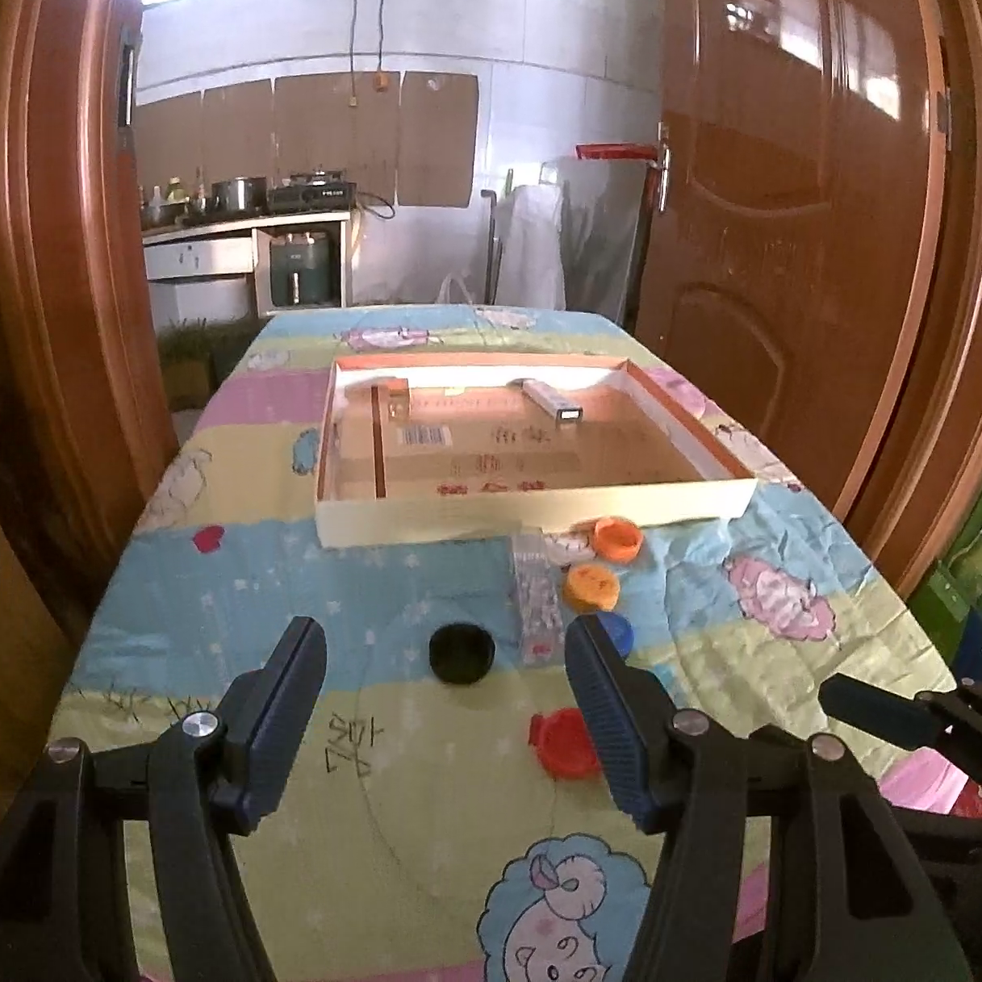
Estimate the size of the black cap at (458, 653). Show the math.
Actual size ≈ 2.9 cm
Edges: (429, 653), (494, 653)
Size in pixels = 494 - 429 = 65 px
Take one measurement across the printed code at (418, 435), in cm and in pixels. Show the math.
Actual size ≈ 4.0 cm
Edges: (398, 435), (450, 435)
Size in pixels = 450 - 398 = 52 px
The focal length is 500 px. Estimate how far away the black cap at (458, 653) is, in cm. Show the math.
Distance from the camera = focal length × actual size / size in pixels = 500 × 2.9 / 65 = 22.3 cm
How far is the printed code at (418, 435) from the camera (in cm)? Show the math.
Distance from the camera = focal length × actual size / size in pixels = 500 × 4.0 / 52 = 38.5 cm
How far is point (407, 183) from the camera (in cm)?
185.6
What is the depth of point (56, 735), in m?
0.156
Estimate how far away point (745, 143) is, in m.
0.629
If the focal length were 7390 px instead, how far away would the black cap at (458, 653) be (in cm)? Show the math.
Distance from the camera = focal length × actual size / size in pixels = 7390 × 2.9 / 65 = 329.7 cm
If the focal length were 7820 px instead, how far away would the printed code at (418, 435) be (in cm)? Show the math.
Distance from the camera = focal length × actual size / size in pixels = 7820 × 4.0 / 52 = 601.5 cm
